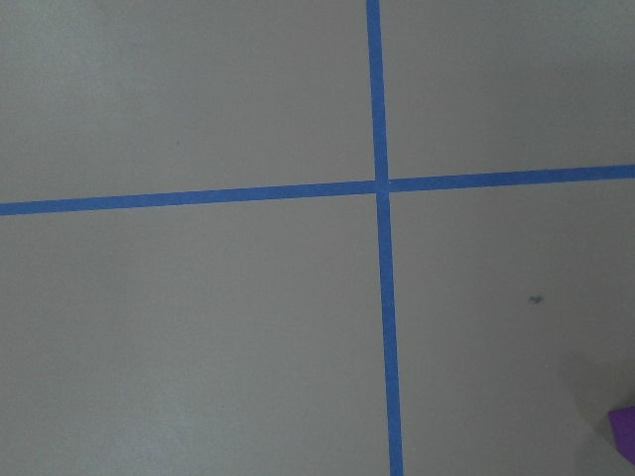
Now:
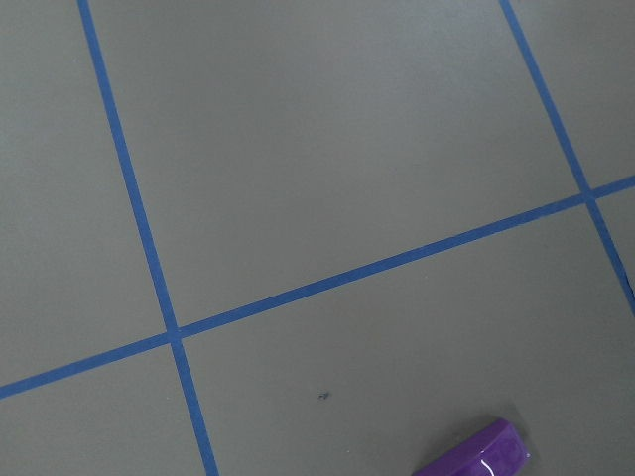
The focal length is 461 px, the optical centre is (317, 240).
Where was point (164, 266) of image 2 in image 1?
[390, 105]
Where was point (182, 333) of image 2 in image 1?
[391, 186]
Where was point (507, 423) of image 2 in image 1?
out of view
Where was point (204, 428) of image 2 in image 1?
[392, 294]
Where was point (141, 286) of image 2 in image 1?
[359, 121]
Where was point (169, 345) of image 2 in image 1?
[374, 195]
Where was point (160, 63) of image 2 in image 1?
out of view
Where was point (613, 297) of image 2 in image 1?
out of view
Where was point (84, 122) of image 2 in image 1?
out of view
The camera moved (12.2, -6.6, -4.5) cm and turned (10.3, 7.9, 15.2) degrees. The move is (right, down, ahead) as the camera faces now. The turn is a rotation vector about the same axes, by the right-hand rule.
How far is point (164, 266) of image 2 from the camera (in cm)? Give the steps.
In image 1: (390, 105)
Lens distortion: small
With the camera's turn undone = (390, 105) rotated by (-10.3, -7.9, -15.2) degrees = (299, 186)
Disparity in x = 299 - 164 = 135 px
Pixels from centre = 299 - 317 = -18 px
Depth = (focal length * move right - pixels from centre * move ahead) / disparity = (461 * 12.2 - (-18) * (-4.5)) / 135 = (5624.2 - 81) / 135 = 5543.2 / 135 = 41.1 cm
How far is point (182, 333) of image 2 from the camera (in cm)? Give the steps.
In image 1: (391, 186)
Lens distortion: small
With the camera's turn undone = (391, 186) rotated by (-10.3, -7.9, -15.2) degrees = (322, 260)
Disparity in x = 322 - 182 = 140 px
Pixels from centre = 322 - 317 = 5 px
Depth = (focal length * move right - pixels from centre * move ahead) / disparity = (461 * 12.2 - 5 * (-4.5)) / 140 = (5624.2 - (-22.5)) / 140 = 5646.7 / 140 = 40.3 cm
